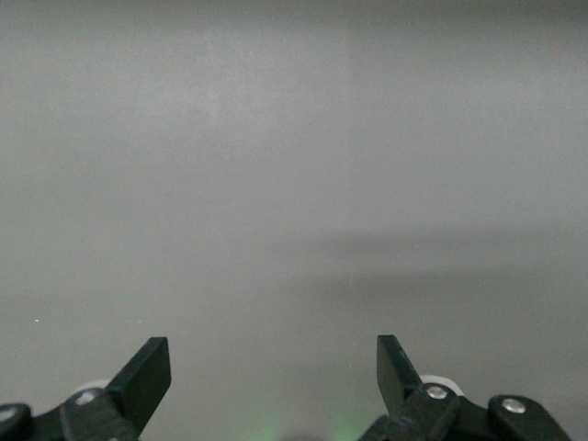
Say which is nearer to the lens: the surface at (545, 176) or the surface at (268, 377).
Options: the surface at (545, 176) | the surface at (268, 377)

the surface at (545, 176)

Depth to the surface at (446, 163), please.
Options: 22.3 inches | 41.4 inches

22.3 inches

Checking: how far is the surface at (562, 17) from my camera right now?
Options: 11.9 inches | 7.0 inches | 20.4 inches

20.4 inches

Q: distance between the surface at (146, 283) and the surface at (268, 377)?
Options: 10.9 inches | 18.5 inches

10.9 inches

The surface at (231, 349) is how far from the camera?
Options: 25.3 inches | 55.3 inches

25.3 inches

Range to the surface at (146, 283)?
Options: 12.0 inches | 24.4 inches

24.4 inches

the surface at (125, 206) further than 10 inches from cam
Options: Yes | No

Yes

The surface at (125, 206) from the surface at (562, 17), distance?
Options: 28.7 inches | 50.1 inches

28.7 inches

